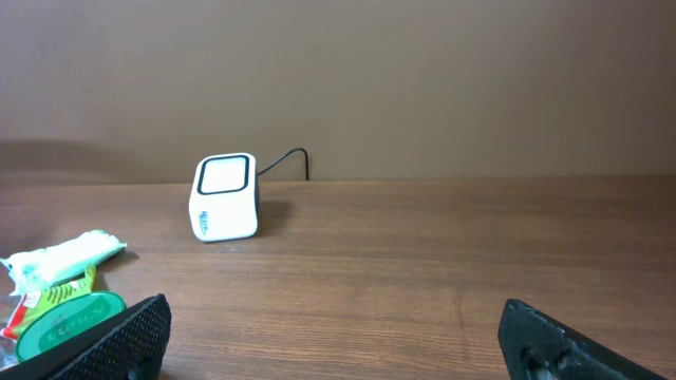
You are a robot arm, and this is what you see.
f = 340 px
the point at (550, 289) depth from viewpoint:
13.9 inches.
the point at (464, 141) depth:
22.9 inches.
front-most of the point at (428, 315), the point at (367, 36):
The point at (428, 315).
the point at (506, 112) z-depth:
21.7 inches.
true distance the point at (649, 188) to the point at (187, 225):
28.4 inches.
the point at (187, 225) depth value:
20.8 inches.
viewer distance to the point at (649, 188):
20.9 inches.
